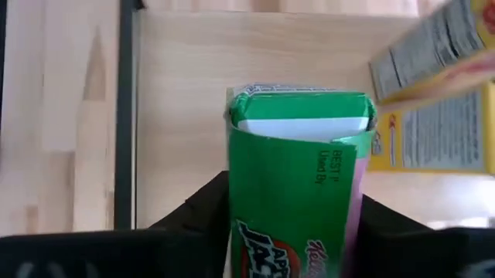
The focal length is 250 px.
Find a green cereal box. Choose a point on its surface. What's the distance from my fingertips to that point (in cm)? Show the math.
Where the fingertips would meet: pixel (276, 181), depth: about 10.9 cm
Green cereal box: pixel (298, 185), depth: about 6.2 cm
Forward = object depth - fingertip depth = 6.2 - 10.9 = -4.7 cm
Right of the fingertips: about 0.1 cm
Down from the fingertips: about -0.7 cm
Total distance = sqrt(forward^2 + right^2 + down^2) = sqrt((-4.7)^2 + 0.1^2 + (-0.7)^2) = 4.8 cm
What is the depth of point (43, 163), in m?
0.331
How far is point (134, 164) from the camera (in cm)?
19.7
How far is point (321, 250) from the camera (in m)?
0.067
